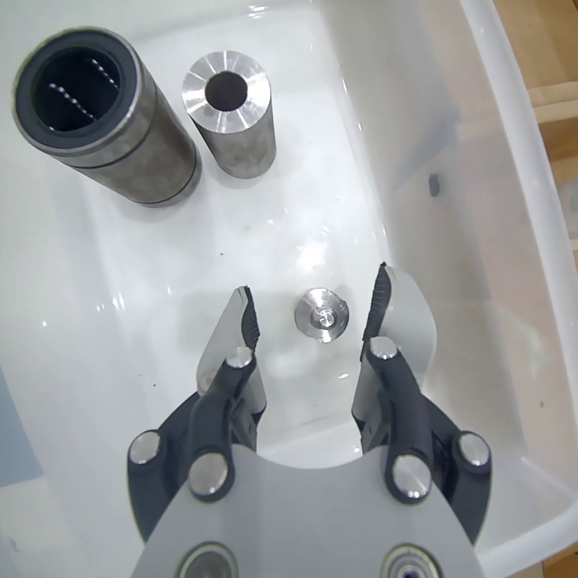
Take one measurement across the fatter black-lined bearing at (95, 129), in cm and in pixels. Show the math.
True size ≈ 4.7 cm
Edges: (53, 157), (159, 90)
Size in pixels = sqrt((159 - 53)^2 + (157 - 90)^2) = 125 px
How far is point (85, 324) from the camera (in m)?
0.15
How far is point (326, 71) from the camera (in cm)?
16.7
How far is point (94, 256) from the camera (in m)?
0.15
